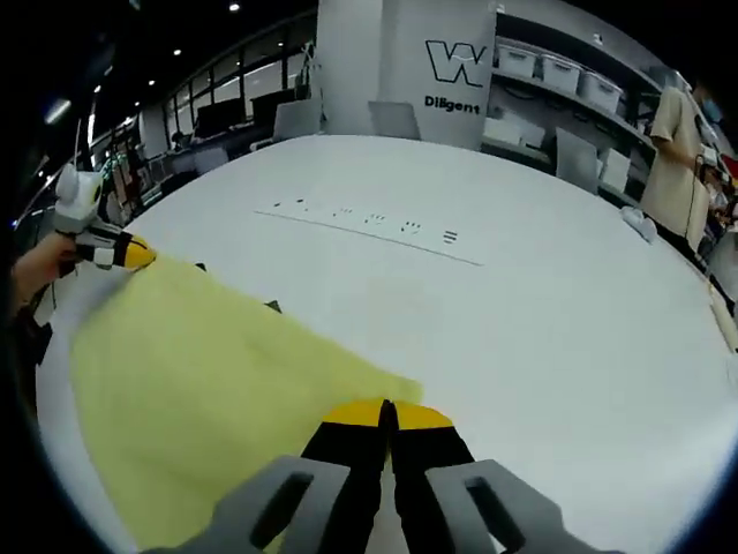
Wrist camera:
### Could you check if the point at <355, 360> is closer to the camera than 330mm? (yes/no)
yes

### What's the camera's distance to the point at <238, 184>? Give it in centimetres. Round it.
40cm

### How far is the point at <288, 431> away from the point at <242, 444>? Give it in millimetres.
29mm

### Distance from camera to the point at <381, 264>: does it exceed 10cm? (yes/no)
yes

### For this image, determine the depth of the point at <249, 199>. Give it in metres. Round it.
0.33m

